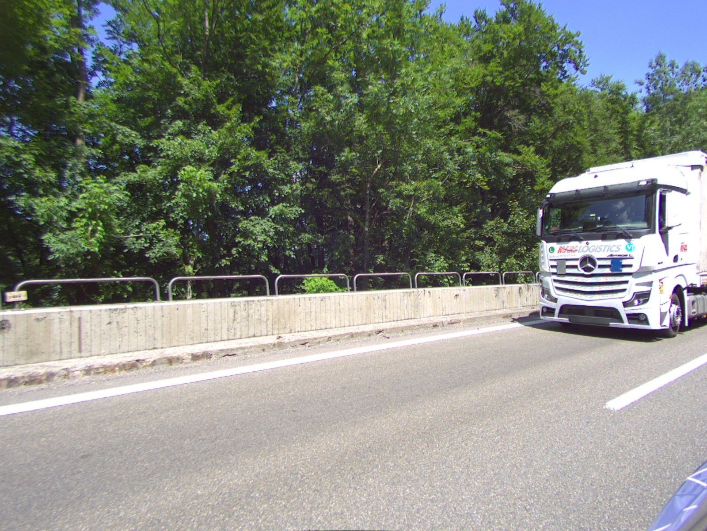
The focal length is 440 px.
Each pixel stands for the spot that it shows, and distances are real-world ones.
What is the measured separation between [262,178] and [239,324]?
8.61 m

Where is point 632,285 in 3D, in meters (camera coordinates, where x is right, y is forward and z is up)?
(5.59, 8.88, -0.38)

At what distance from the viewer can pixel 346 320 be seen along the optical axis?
31.0ft

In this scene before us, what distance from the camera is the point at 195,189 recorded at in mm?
11798

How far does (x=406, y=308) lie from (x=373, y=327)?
1813mm

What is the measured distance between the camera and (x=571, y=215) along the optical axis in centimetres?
1123

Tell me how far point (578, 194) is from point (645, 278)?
2197 millimetres

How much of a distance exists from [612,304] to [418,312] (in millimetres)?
4189

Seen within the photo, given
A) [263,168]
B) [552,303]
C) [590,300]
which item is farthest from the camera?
[263,168]

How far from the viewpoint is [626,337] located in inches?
354

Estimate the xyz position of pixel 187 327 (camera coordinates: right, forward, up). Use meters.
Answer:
(-2.78, 7.30, -0.99)

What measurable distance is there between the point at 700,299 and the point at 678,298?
1.38 m

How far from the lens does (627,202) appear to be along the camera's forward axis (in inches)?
426

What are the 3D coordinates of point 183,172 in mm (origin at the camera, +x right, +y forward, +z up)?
(-4582, 11723, 2405)

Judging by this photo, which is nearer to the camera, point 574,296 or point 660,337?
point 660,337

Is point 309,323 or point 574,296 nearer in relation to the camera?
point 309,323

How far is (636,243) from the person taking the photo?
8825 mm

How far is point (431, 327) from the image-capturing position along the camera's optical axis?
32.8 feet

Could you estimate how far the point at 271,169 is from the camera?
1482cm

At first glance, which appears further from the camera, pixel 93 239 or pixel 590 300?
pixel 93 239

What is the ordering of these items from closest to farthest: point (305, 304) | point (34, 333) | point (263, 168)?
point (34, 333) < point (305, 304) < point (263, 168)

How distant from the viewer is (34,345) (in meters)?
5.93

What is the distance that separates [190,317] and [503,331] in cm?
655
